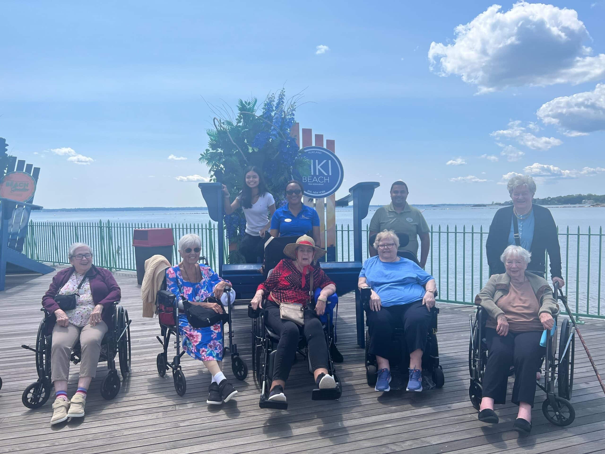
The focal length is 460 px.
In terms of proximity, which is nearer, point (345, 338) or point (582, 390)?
point (582, 390)

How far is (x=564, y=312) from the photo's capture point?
19.7 feet

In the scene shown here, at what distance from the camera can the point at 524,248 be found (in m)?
3.54

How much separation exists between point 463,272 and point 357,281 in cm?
382

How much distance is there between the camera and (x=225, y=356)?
4188 millimetres

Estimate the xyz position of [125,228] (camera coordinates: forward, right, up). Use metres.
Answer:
(11.32, -4.37, -0.03)

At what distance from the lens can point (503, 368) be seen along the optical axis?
2.82 metres

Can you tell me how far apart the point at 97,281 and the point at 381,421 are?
227 cm

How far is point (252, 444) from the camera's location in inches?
100

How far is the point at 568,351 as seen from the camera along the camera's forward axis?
2768mm

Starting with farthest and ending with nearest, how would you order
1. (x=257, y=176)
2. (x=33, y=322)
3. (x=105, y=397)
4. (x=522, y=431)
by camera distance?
(x=33, y=322) → (x=257, y=176) → (x=105, y=397) → (x=522, y=431)

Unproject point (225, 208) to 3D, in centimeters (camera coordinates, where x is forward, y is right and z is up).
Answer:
(487, -81, 20)

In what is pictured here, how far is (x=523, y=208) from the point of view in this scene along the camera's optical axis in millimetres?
3496

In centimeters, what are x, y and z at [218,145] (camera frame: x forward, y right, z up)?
(508, -93, 90)

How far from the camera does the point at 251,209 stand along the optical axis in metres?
4.83

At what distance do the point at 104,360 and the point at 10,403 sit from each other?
2.10 feet

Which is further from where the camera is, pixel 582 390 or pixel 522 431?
pixel 582 390

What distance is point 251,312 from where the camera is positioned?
11.1 feet

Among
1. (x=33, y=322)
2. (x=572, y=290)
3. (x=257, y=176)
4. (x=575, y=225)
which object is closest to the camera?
(x=257, y=176)

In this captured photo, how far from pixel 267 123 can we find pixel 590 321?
431 centimetres

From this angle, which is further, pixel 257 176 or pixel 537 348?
pixel 257 176

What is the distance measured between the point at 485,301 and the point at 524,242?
0.78 meters

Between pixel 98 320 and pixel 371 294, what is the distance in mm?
1981
